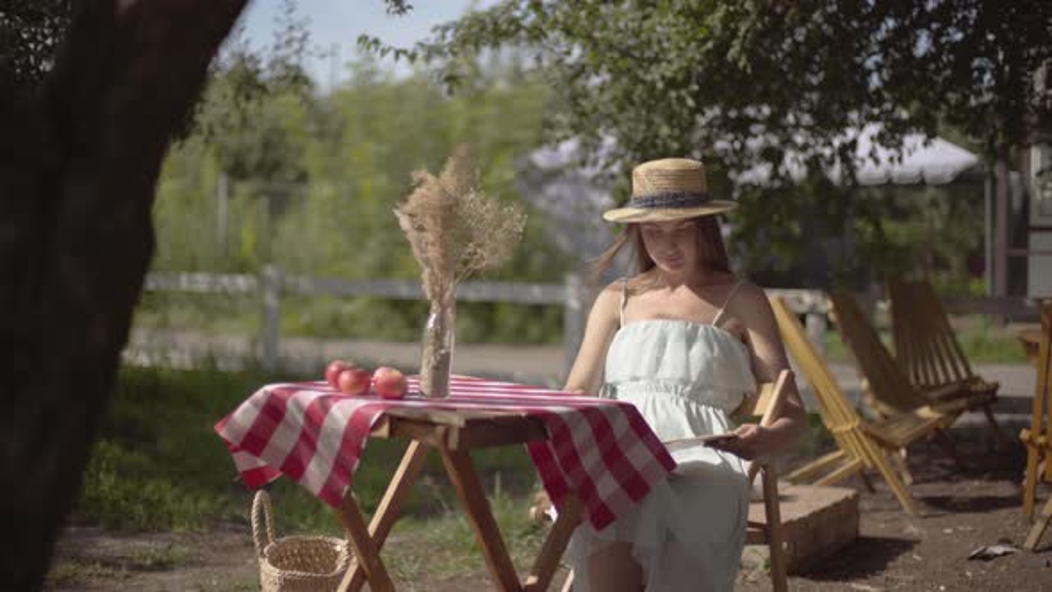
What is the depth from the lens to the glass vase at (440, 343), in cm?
360.0
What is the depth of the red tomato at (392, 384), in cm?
344.5
